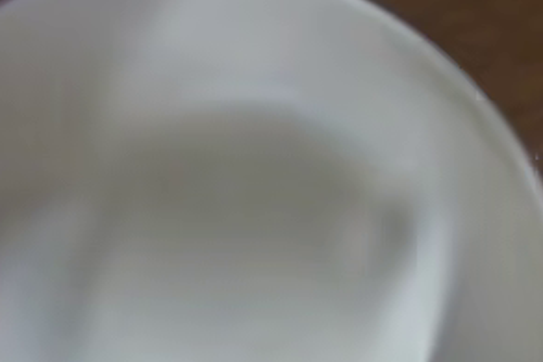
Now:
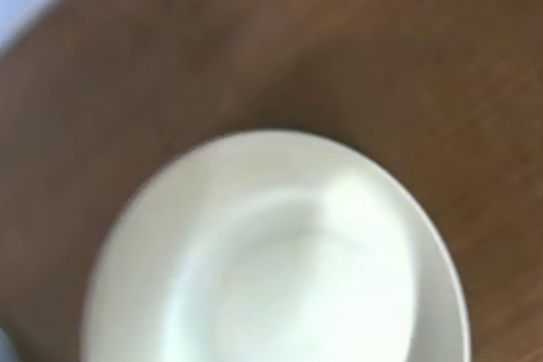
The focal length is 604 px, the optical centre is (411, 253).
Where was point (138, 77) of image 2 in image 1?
out of view
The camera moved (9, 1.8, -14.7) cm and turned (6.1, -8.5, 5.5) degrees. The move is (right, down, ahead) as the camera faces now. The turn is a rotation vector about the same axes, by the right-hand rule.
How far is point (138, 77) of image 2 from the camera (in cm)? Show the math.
Same point in image 1: out of view, so can't triangulate
Depth by eye ≈ 37.3 cm
